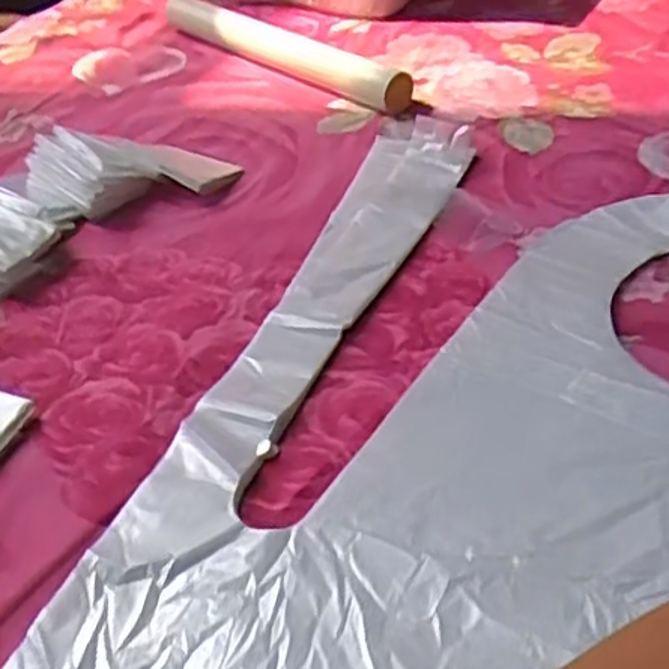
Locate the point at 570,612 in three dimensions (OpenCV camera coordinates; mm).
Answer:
(107, 126, 400)

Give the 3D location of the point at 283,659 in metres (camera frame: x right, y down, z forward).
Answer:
(-0.023, 0.146, 0.389)

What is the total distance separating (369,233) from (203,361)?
16.8cm

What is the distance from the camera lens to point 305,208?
68.4 cm

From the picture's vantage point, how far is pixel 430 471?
0.47 metres

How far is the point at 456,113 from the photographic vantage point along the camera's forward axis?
0.80 metres

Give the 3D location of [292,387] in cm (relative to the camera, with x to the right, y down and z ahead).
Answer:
(-2.6, 3.2, 52.3)

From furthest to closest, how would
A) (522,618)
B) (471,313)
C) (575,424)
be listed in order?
1. (471,313)
2. (575,424)
3. (522,618)

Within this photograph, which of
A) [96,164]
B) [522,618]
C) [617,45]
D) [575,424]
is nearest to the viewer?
[522,618]

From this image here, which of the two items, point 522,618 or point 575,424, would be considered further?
point 575,424

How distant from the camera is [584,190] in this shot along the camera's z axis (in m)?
0.68

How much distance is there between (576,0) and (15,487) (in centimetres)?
83.6

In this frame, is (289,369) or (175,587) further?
(289,369)

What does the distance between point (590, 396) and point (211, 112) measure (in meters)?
0.47

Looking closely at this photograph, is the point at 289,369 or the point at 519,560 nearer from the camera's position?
the point at 519,560

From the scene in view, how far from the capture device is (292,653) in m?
0.39

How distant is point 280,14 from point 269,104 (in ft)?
0.79

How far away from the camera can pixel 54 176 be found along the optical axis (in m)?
0.69

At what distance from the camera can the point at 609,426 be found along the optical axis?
0.48 m

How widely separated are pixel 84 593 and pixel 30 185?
15.69 inches

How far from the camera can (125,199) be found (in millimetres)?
681

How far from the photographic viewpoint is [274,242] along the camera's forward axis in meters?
0.64

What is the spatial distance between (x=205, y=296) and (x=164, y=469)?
166 mm
